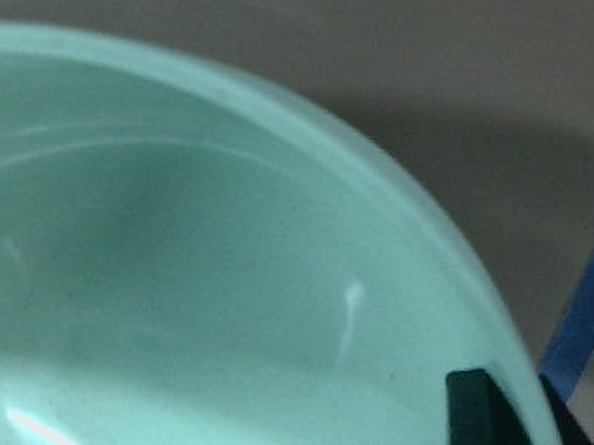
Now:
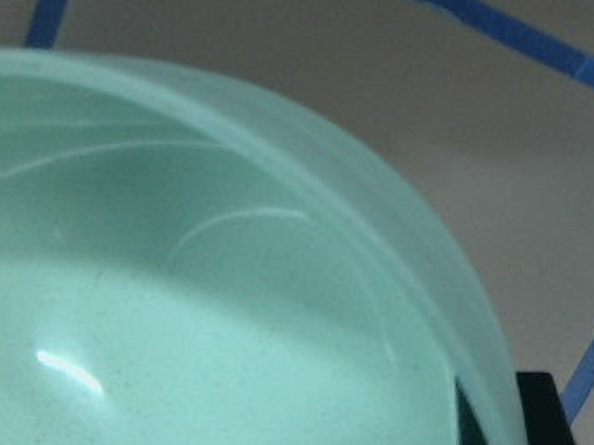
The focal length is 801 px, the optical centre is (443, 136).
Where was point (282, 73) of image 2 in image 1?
out of view
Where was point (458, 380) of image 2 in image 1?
moved
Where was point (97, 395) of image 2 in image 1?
out of view
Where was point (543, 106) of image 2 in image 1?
out of view
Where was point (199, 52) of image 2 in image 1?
out of view
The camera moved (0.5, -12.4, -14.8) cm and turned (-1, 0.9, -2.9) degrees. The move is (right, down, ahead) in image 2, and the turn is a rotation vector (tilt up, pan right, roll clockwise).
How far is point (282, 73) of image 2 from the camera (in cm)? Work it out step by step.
In image 1: out of view, so can't triangulate
Estimated depth ≈ 28.4 cm
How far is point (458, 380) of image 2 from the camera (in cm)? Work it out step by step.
In image 1: it moved, so can't triangulate
Estimated depth ≈ 14.2 cm
